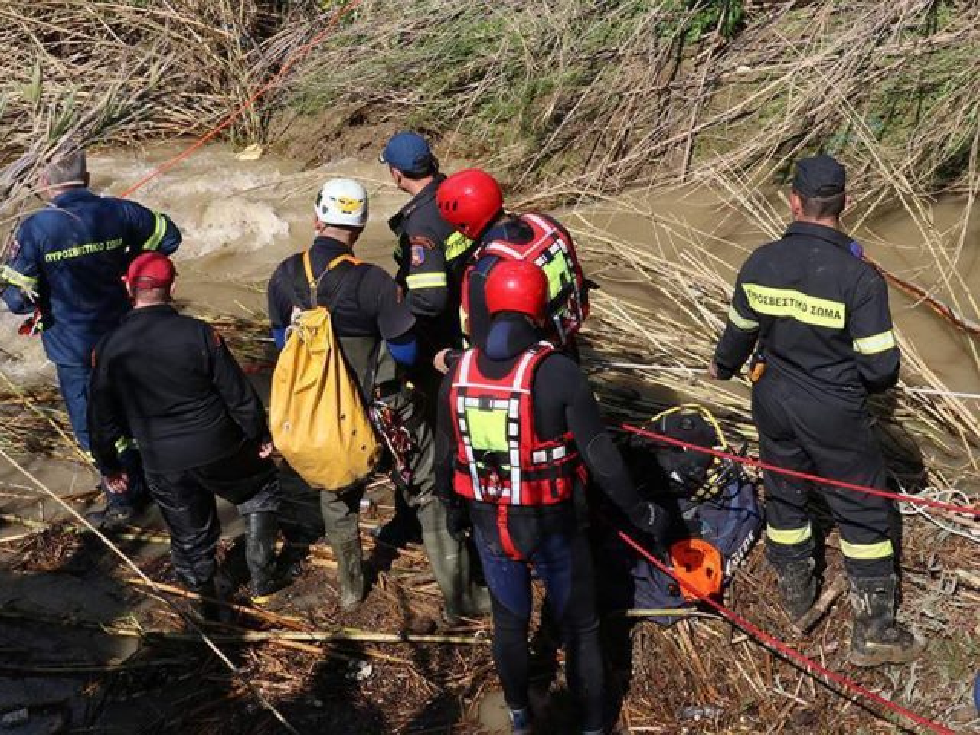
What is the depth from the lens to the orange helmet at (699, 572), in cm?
480.9
